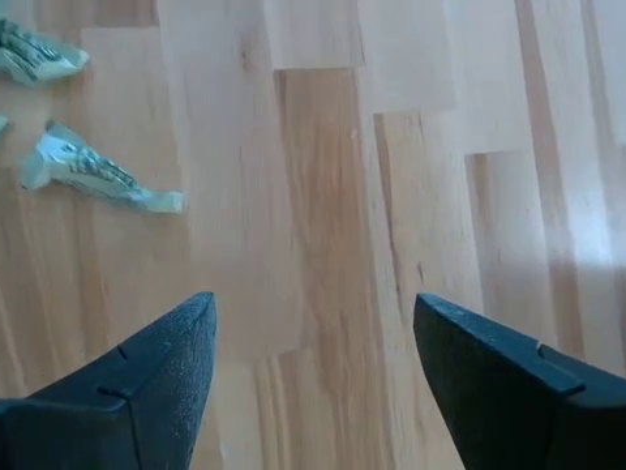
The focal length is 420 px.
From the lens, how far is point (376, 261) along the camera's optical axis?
19.4 cm

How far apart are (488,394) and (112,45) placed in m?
0.167

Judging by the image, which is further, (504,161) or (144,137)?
(504,161)

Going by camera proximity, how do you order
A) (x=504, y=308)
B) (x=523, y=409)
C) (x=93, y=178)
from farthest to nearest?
(x=504, y=308) → (x=93, y=178) → (x=523, y=409)

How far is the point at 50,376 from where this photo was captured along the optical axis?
145mm

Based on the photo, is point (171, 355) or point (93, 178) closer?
point (171, 355)

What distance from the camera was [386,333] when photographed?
195 millimetres

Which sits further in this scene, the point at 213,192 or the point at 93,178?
the point at 213,192

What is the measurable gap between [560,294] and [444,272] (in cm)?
7.3

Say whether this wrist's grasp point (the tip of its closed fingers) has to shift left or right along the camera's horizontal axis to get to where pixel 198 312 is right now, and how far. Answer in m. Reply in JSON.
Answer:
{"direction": "left", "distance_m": 0.026}

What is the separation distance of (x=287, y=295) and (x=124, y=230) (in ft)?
0.231

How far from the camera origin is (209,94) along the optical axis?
16.8 cm

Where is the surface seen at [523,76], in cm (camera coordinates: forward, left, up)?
(22.6, -10.7, 8.1)

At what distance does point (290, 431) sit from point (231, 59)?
15.7 cm

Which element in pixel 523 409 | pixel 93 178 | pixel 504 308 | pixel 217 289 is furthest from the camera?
pixel 504 308

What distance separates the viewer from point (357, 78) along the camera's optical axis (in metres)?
0.193

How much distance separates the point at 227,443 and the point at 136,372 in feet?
0.399

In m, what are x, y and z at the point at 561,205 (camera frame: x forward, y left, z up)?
(0.233, -0.130, 0.015)

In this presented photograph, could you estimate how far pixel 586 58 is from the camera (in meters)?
0.242

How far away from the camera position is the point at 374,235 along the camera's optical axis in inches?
7.63

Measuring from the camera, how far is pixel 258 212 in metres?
0.175

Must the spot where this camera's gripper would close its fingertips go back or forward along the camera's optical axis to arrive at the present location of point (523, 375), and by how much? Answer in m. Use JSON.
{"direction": "back", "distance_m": 0.041}

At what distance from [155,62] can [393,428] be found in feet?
0.614

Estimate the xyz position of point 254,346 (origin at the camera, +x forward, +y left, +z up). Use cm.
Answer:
(17.3, 2.4, -4.6)

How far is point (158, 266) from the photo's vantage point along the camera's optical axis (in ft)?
0.524

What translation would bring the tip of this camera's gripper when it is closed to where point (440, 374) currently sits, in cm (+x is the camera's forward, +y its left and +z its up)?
(-1.5, -2.6, -1.1)

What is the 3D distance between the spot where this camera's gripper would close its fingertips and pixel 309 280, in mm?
73
